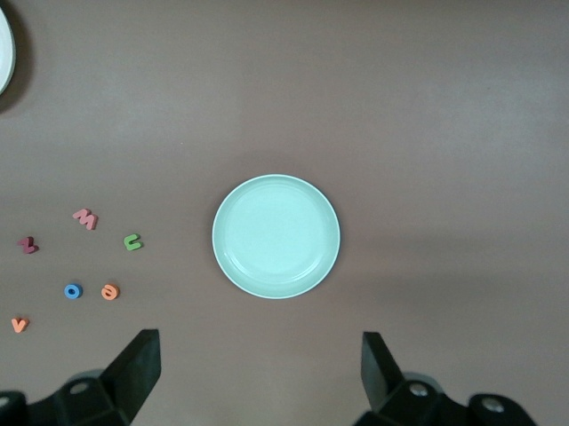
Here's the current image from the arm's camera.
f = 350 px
What advance is still needed to bring the fingertips level with the mint-green plate at column 276, row 224? Answer: approx. 39.2 cm
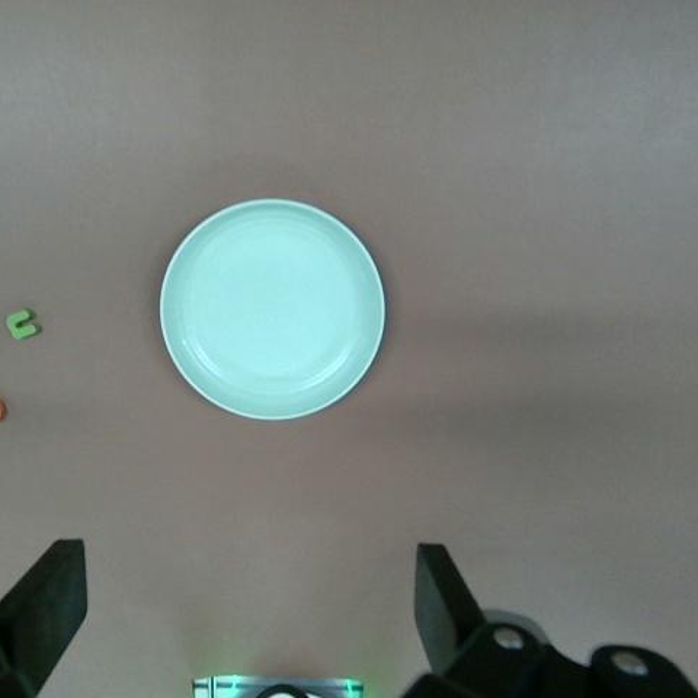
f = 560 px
What advance is still needed to bring the fingertips level with the mint-green plate at column 271, row 297? Answer: approx. 36.3 cm
